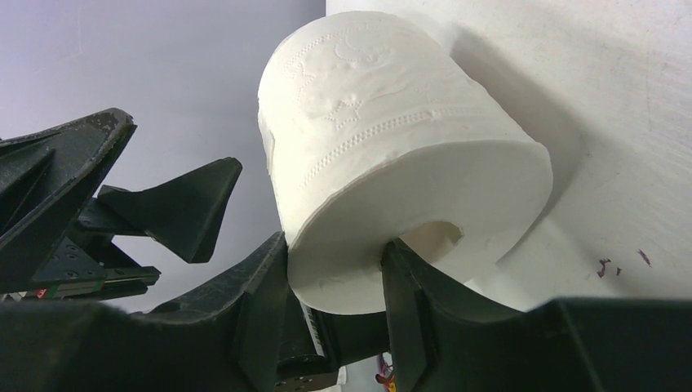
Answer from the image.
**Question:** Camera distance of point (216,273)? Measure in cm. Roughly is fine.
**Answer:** 61

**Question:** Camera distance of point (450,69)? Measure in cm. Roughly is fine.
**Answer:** 13

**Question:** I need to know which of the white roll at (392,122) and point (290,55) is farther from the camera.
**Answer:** point (290,55)

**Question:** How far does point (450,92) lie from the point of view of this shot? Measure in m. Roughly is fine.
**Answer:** 0.12

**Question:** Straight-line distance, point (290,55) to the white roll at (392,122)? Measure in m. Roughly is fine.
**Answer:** 0.07

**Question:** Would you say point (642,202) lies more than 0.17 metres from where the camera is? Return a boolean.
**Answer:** false

